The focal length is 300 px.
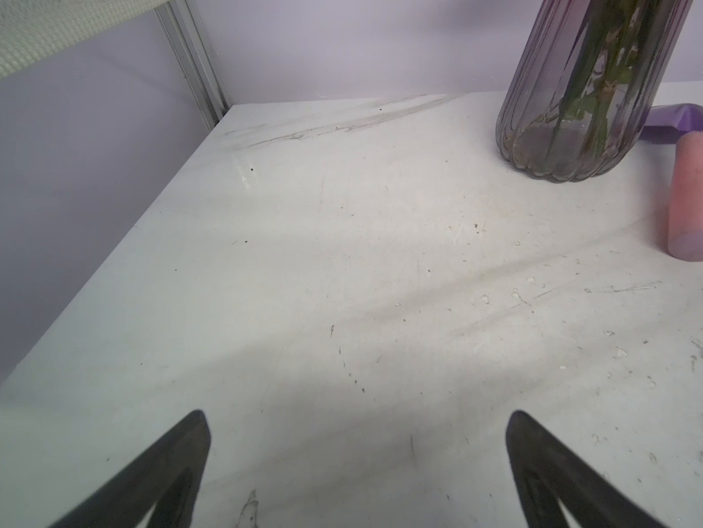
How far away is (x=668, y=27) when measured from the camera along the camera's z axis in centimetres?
16.8

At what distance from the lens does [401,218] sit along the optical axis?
235 millimetres

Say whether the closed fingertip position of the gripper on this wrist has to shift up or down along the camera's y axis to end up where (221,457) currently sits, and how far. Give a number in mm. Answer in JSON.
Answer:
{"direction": "down", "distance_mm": 38}

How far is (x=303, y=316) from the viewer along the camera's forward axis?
0.625ft

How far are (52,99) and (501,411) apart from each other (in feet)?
1.261

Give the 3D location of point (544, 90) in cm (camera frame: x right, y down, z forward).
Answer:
(14.2, -11.9, 21.0)

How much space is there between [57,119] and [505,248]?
0.368 meters

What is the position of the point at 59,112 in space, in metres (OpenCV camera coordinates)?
(-0.242, -0.118, 0.253)

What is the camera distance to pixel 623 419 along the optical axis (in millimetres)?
130

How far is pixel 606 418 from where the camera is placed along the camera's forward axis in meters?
0.132

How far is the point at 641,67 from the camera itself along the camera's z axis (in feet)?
0.585

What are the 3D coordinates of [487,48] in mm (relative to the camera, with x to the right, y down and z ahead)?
(158, -234, 333)

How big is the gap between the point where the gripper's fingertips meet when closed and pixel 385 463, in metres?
0.054

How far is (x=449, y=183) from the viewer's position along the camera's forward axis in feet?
0.835

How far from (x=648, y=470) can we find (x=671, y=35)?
228mm

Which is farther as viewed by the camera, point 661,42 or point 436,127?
point 436,127

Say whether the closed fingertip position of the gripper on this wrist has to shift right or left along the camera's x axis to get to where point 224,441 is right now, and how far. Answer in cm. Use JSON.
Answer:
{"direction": "left", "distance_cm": 6.7}

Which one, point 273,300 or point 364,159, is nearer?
point 273,300

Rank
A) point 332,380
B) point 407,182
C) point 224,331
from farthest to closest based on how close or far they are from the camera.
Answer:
1. point 407,182
2. point 224,331
3. point 332,380

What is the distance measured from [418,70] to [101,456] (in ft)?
1.417

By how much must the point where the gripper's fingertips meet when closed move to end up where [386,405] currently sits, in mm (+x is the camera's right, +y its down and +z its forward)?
(14, 18, 54)

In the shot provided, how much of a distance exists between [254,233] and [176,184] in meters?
0.139

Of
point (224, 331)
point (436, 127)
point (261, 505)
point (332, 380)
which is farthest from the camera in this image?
point (436, 127)

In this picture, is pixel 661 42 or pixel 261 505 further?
pixel 661 42

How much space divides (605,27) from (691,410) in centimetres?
20.1

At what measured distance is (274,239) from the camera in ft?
0.790

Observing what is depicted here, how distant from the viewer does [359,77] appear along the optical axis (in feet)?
1.250
